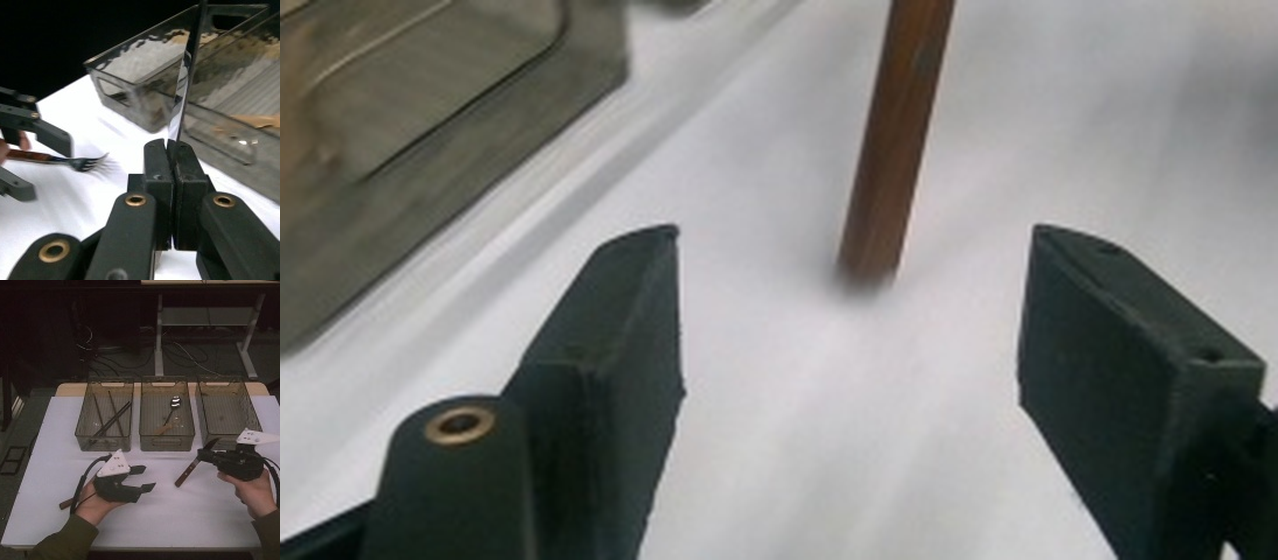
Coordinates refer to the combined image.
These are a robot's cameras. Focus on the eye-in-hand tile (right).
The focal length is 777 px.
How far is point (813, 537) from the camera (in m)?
0.168
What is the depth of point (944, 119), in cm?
27.2
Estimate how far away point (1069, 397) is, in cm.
8.7
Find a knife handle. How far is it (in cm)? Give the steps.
Position in the image: (905, 76)
Endpoints: (875, 75), (934, 88)
Size in the image = √((934 - 875)² + (88 - 75)²) = 60 px
Real size ≈ 1.4 cm
Distance = focal length · real size / size in the image = 777 · 1.4 / 60 = 18.1 cm
